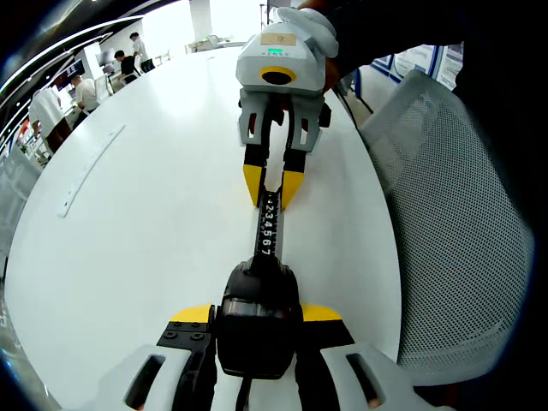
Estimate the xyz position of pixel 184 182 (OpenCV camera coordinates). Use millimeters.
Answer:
(-113, -46, 231)

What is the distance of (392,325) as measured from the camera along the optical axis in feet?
0.436

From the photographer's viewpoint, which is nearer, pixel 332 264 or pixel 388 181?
pixel 332 264

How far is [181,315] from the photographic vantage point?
82mm

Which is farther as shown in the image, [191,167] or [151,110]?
[151,110]

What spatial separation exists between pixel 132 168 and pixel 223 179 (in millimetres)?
195

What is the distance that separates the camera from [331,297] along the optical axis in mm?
157

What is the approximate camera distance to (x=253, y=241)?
0.617 ft

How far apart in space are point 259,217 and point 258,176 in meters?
0.045

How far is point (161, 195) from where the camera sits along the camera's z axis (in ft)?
0.729

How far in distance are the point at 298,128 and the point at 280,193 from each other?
75mm

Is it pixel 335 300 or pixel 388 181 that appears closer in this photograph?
pixel 335 300

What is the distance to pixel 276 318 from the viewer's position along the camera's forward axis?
74 millimetres

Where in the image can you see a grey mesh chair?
(453, 213)

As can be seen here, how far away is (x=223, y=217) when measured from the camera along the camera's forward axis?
20.3 cm

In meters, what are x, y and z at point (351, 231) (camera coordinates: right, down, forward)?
(0.097, 0.018, 0.190)

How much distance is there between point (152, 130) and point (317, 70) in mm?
376

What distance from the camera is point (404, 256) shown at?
17.3cm
